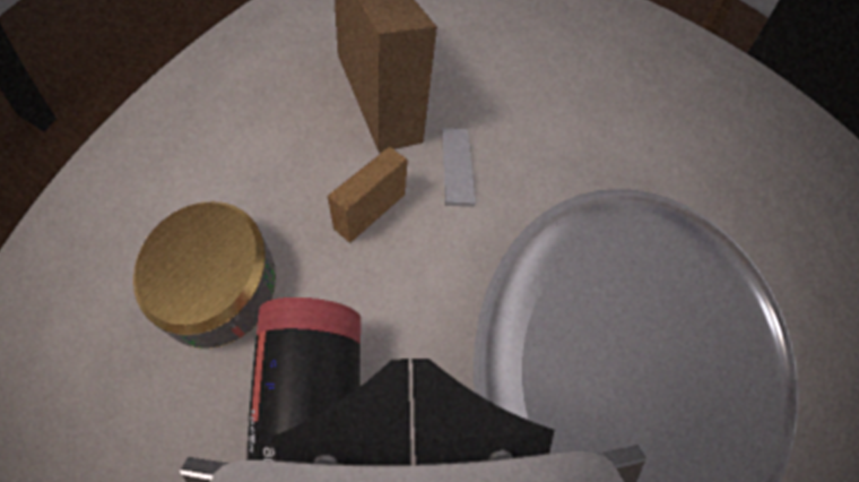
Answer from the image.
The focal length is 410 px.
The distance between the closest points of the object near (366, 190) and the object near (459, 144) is 27 mm.
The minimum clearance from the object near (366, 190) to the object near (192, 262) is 43 mm.
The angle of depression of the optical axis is 59 degrees.
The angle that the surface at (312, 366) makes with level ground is 17 degrees.
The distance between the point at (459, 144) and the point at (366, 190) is 102 mm.
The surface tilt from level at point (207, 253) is 0 degrees.
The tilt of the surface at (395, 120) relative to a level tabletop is 90 degrees.
